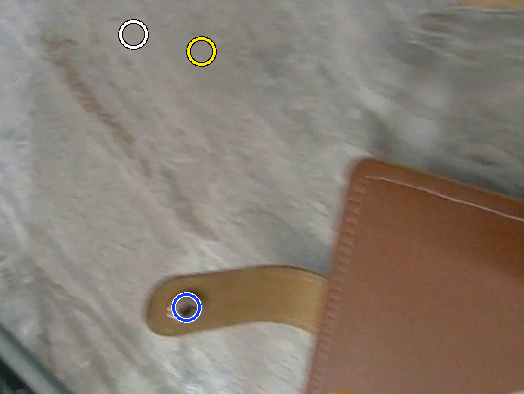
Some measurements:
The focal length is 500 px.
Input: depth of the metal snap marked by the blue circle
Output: 150 millimetres
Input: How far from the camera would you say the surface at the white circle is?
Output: 185 millimetres
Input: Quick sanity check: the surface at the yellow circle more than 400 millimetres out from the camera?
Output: No
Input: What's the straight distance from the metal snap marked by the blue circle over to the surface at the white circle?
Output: 102 millimetres
